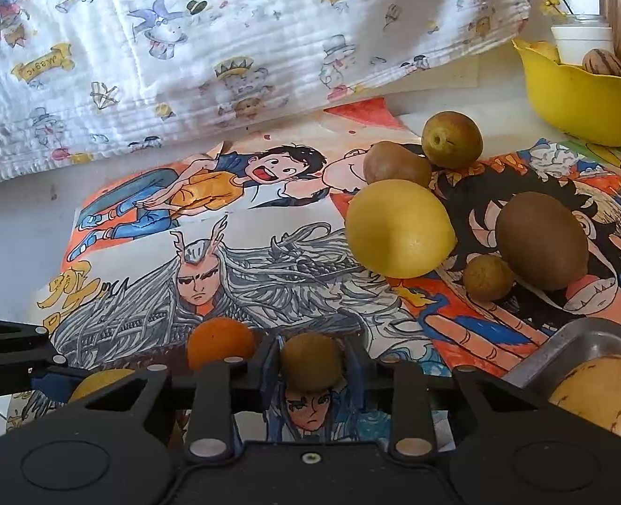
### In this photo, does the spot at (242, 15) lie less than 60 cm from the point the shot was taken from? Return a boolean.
True

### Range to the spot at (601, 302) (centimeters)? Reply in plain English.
The spot at (601, 302) is at a depth of 15.9 cm.

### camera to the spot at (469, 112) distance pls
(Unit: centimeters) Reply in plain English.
The spot at (469, 112) lies at roughly 39.1 cm from the camera.

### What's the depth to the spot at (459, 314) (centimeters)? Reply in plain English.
The depth of the spot at (459, 314) is 17.4 cm.

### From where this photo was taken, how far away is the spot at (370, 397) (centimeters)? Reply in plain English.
Along the camera's viewing axis, the spot at (370, 397) is 9.6 cm out.

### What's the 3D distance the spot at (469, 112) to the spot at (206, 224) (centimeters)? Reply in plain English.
Measured point to point, the spot at (469, 112) and the spot at (206, 224) are 35.3 cm apart.

